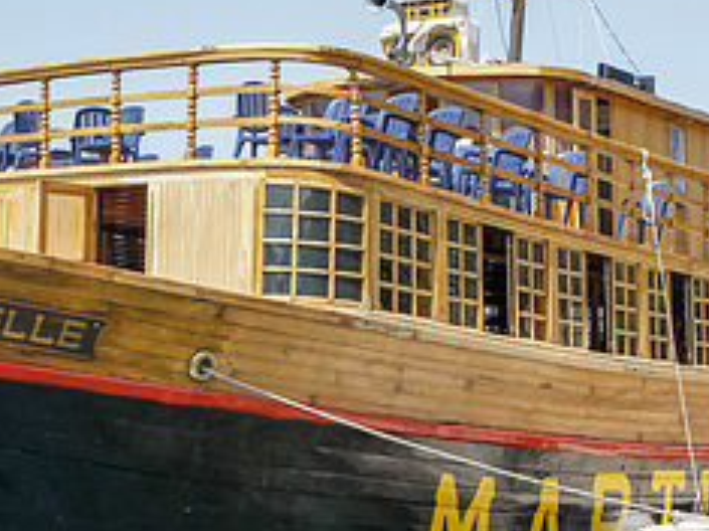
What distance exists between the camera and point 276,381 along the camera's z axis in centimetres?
1060

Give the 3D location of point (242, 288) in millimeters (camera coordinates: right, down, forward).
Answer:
(-896, 181, 11194)

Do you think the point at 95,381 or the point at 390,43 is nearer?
the point at 95,381

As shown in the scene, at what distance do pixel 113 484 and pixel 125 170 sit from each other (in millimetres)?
2912

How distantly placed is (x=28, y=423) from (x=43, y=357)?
476 mm

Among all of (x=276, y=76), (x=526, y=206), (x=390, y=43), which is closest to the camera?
(x=276, y=76)

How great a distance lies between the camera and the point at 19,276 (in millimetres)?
9265

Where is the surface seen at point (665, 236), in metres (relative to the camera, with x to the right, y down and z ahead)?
(3.57, -0.31, 16.63)

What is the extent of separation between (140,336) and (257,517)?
1.82 m

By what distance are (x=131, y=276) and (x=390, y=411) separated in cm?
276

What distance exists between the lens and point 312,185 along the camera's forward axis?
36.9 ft

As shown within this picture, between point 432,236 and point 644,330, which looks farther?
point 644,330

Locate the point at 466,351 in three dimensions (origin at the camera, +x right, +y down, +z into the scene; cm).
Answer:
(96, 75, 1222)

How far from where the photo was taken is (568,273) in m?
14.5

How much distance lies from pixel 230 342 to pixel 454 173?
147 inches

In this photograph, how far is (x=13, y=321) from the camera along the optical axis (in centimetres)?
931

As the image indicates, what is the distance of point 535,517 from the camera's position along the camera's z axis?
13.3m

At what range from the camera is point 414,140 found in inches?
510

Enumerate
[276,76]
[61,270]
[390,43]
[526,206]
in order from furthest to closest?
[390,43]
[526,206]
[276,76]
[61,270]

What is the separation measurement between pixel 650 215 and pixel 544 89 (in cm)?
198

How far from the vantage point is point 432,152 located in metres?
12.6

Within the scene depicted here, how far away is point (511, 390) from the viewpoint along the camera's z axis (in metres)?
12.8
